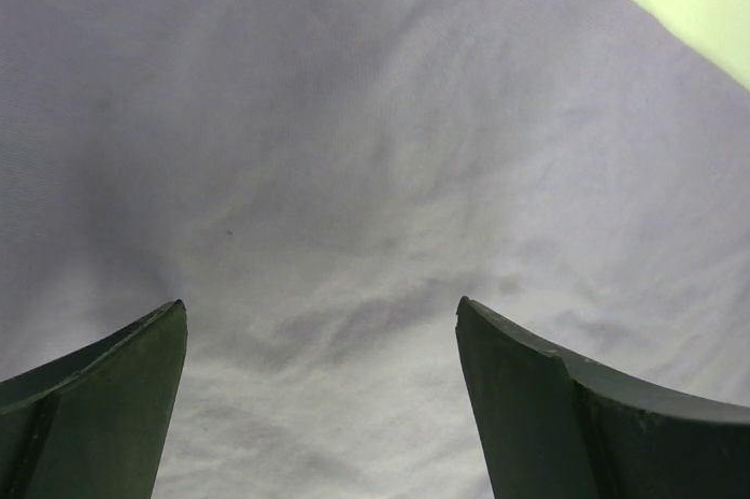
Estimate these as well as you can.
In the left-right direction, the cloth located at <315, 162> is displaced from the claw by 0.2 cm left.
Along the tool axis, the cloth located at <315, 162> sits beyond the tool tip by 4.1 cm.
